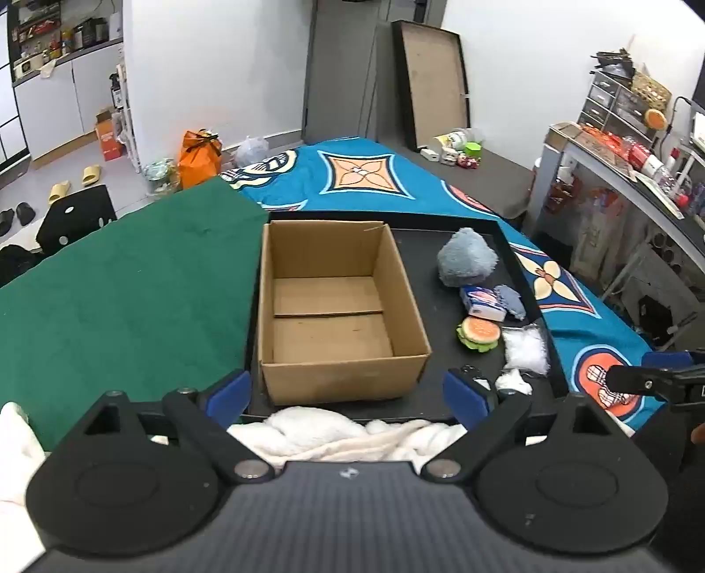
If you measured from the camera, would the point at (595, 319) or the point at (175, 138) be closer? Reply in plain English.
Out of the point at (595, 319) and the point at (175, 138), closest to the camera is the point at (595, 319).

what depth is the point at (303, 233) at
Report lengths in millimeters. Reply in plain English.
The distance between the lens and the point at (303, 233) is 403 mm.

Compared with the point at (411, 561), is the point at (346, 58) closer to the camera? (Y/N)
N

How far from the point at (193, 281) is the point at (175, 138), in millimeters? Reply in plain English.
The distance of the point at (175, 138) from the point at (193, 281) is about 1273 mm.

